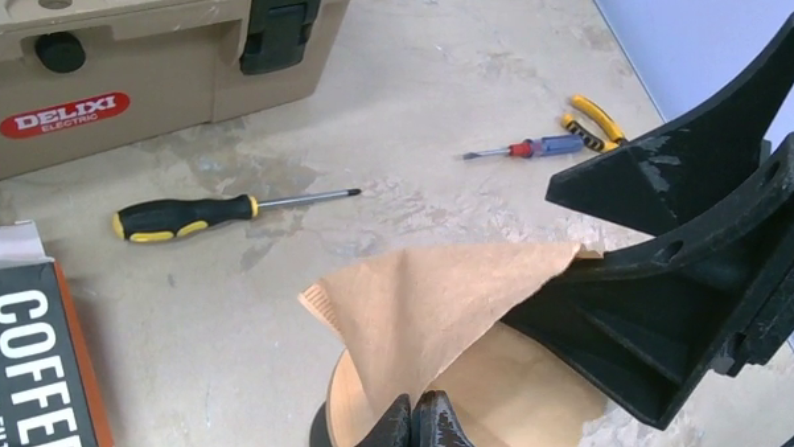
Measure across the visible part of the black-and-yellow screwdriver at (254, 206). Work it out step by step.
True size ≈ 20.2 cm
Endpoints: (114, 226), (361, 191)
Size in pixels = √((361 − 114)² + (226 − 191)²) = 249 px
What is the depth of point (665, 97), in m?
0.804
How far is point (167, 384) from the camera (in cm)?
40.4
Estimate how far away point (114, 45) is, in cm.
34.0
